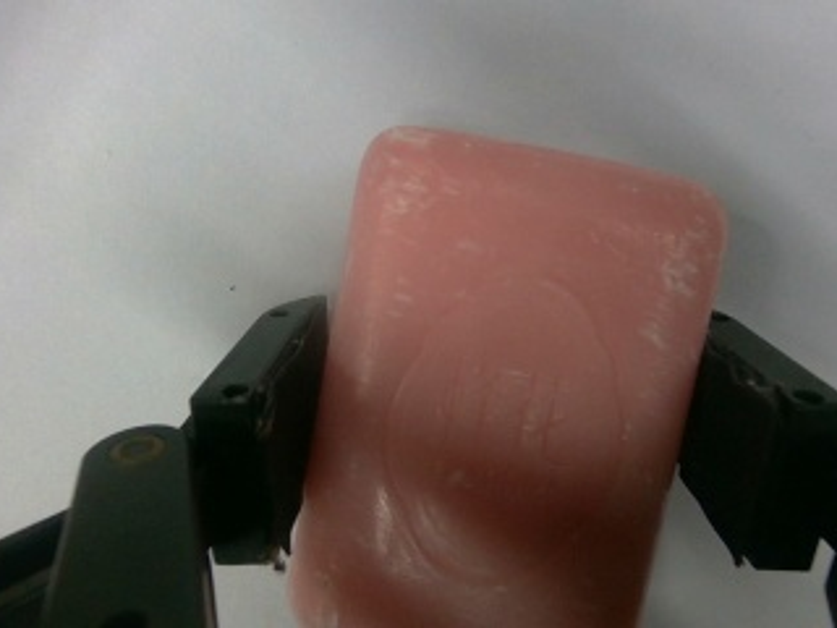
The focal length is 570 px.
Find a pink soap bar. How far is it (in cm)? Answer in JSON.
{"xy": [524, 307], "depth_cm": 6.8}
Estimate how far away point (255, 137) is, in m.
0.11
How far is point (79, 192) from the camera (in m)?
0.11
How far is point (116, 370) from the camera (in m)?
0.11
